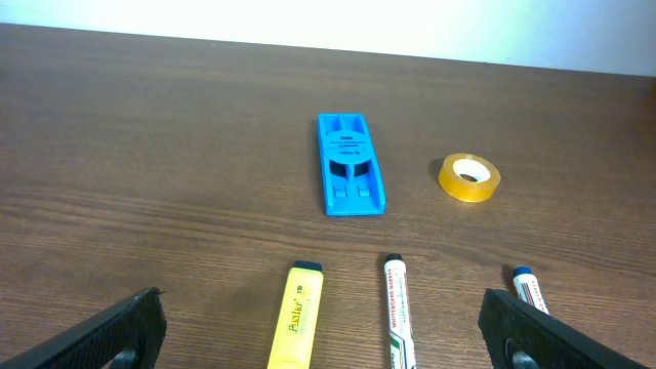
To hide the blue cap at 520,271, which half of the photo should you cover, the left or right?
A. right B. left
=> A.
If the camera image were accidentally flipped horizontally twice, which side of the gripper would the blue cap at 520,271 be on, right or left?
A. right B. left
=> A.
